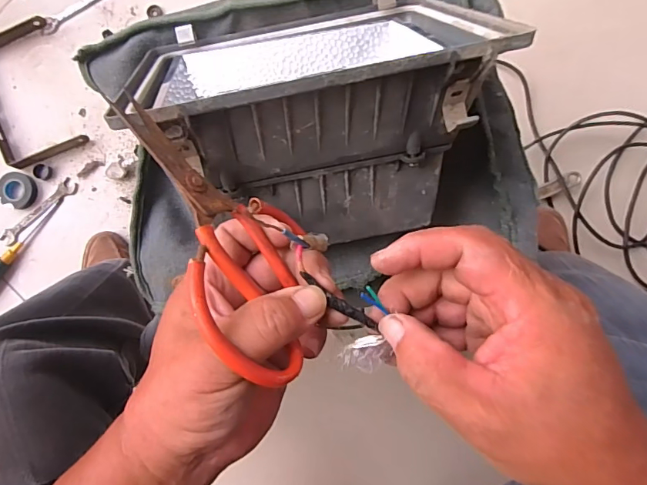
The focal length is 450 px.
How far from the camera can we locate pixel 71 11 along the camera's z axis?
2.327 feet

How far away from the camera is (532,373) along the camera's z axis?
18.6 cm

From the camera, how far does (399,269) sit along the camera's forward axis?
21.4 centimetres

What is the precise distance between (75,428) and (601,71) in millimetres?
888

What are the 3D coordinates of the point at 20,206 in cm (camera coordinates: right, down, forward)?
(-50.6, -5.9, 69.4)

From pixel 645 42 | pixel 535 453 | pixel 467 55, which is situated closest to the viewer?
pixel 535 453

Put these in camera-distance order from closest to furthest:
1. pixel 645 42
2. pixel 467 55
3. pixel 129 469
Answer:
pixel 129 469
pixel 467 55
pixel 645 42

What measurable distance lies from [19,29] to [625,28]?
38.38 inches

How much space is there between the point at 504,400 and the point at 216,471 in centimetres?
14.5

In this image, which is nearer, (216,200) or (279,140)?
(216,200)

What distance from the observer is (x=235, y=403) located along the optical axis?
202mm

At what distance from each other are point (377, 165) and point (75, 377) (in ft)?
0.891

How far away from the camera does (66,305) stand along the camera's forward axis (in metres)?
0.436

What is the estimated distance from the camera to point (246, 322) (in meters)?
0.199

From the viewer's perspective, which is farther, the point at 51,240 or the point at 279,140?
the point at 51,240

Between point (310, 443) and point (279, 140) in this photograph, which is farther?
point (310, 443)

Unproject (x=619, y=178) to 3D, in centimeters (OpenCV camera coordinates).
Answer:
(45.3, -9.7, 76.1)

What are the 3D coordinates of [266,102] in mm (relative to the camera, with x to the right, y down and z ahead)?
(-38, -87, 283)

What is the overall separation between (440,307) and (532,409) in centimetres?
6.7

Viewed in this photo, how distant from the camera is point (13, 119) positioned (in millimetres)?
702

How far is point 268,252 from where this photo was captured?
0.776 ft

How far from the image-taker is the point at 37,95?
70.3cm

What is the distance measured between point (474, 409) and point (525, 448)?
0.023 m
